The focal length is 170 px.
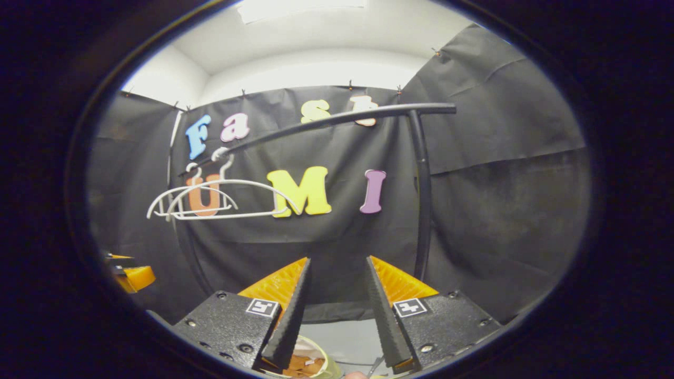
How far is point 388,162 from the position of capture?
41.83 inches

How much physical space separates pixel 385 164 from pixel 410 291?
104.1cm

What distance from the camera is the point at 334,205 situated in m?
0.987

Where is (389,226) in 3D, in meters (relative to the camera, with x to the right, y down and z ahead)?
(0.338, 0.246, 1.075)

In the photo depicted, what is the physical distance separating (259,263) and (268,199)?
1.609 ft

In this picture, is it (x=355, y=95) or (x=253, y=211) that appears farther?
(x=355, y=95)

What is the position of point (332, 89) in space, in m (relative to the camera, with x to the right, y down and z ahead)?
(-0.047, -0.879, 1.040)

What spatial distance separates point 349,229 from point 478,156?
2.814ft

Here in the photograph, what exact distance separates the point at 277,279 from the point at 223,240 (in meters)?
1.079

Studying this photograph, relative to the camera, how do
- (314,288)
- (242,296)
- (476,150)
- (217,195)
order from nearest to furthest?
1. (242,296)
2. (476,150)
3. (217,195)
4. (314,288)

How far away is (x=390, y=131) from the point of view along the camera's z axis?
1.043 m

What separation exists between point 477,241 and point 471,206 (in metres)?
0.201

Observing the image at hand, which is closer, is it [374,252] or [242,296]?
[242,296]

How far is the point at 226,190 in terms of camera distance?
0.858m

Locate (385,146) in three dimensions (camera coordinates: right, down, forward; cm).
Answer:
(30.7, -35.3, 103.8)

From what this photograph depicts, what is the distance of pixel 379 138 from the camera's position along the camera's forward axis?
3.443ft

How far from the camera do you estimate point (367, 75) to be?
1.110 metres

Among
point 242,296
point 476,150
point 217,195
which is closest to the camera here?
point 242,296

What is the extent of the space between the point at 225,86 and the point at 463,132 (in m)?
1.669

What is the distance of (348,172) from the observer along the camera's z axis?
101.5cm

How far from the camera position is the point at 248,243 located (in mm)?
909

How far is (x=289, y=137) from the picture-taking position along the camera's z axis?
949mm

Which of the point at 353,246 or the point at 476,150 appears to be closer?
the point at 476,150
